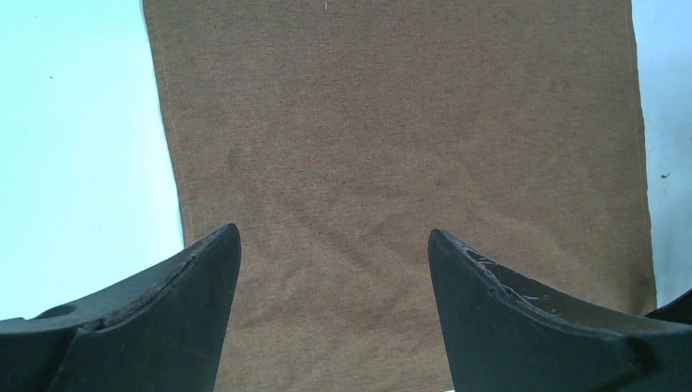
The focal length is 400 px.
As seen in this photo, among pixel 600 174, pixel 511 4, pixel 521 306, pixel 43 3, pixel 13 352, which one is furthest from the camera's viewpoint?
pixel 600 174

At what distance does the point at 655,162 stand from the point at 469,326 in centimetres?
45.9

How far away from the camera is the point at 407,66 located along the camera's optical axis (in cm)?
38.2

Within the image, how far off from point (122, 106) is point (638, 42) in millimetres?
518

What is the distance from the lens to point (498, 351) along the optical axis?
88 millimetres

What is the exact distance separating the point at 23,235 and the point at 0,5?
187mm

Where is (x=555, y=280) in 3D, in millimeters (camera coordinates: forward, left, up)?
(423, -217, -87)

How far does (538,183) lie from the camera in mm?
414

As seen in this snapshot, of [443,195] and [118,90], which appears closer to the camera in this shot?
[118,90]

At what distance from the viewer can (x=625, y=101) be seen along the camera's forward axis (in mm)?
432

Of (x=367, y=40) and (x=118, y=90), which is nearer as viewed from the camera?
(x=118, y=90)

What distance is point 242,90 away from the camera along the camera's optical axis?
13.89 inches

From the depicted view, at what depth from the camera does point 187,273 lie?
9.9cm

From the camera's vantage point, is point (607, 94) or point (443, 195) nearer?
point (443, 195)

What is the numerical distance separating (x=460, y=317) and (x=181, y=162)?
0.30m

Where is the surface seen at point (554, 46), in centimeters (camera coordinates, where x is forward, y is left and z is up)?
(41.2, -21.2, 15.2)

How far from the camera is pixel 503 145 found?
15.94 inches

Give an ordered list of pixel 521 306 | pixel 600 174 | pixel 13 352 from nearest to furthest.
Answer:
pixel 13 352
pixel 521 306
pixel 600 174

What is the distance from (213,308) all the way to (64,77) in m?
0.31

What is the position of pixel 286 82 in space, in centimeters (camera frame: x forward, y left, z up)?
(36.0, 5.4, 10.2)

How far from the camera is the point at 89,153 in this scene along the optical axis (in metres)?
0.33

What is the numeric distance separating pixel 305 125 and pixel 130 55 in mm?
159

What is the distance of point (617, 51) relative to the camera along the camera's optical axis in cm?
42.7
